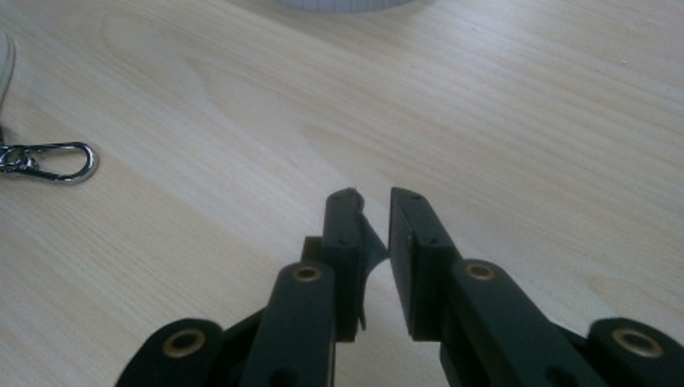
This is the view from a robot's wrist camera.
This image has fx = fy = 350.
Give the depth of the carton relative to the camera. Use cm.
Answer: This photo doesn't show any carton.
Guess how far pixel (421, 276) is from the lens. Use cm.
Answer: 7.7 cm
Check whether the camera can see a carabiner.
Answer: Yes
